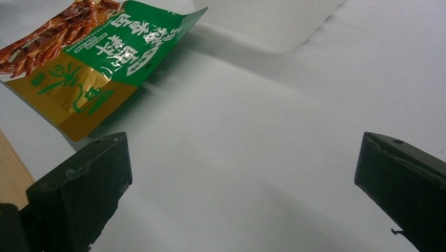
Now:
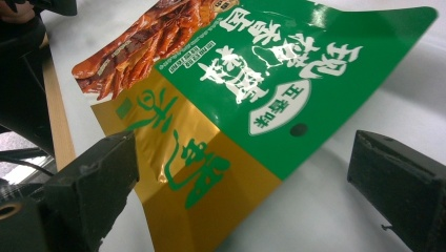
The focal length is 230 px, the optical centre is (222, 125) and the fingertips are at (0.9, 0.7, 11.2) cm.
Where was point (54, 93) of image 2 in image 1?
out of view
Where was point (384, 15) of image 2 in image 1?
[193, 14]
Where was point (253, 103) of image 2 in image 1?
[130, 63]
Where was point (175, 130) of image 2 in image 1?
[80, 83]
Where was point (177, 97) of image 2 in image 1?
[80, 66]
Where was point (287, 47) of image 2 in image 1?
[152, 35]
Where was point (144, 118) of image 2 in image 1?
[56, 82]
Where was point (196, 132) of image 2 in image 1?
[94, 83]
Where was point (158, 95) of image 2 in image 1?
[66, 66]
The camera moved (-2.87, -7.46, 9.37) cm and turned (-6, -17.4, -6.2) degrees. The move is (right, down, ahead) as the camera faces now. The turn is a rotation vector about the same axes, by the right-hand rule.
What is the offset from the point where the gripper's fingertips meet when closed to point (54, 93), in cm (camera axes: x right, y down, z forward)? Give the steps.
Same point in image 1: out of view, so can't triangulate
Depth ≈ 25.7 cm
Right of the camera ≈ -19.1 cm
Down from the camera ≈ -3.6 cm
Offset = (right, down, depth) − fingertips = (-19.1, -3.6, 25.7) − (0.9, 0.7, 11.2) = (-20.0, -4.3, 14.5) cm
If I closed now, would that point be between the fingertips? no
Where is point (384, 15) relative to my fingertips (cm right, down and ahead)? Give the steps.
Same point in image 1: (193, 14)
Lens distortion: small
With the camera's turn undone = (193, 14) rotated by (6, 17.4, 6.2) degrees = (278, -18)
Shift in x = 278 − 384 = -106 px
Pixels from centre = 278 − 222 = 56 px
Depth = (focal length × move right − pixels from centre × move ahead) / shift = (230 × (-2.87) − 56 × 9.37) / (-106) = (-660.1 − 524.72) / (-106) = -1184.82 / (-106) = 11.2 cm
Right of the camera = (x − centre x) × depth / focal length = (384 − 222) × 11.2 / 230 = 7.9 cm
Down from the camera = (y − centre y) × depth / focal length = (15 − 125) × 11.2 / 230 = -5.4 cm
Offset = (right, down, depth) − fingertips = (7.9, -5.4, 11.2) − (0.9, 0.7, 11.2) = (7.0, -6.1, 0.0) cm
If I closed now, would that point be between the fingertips? no
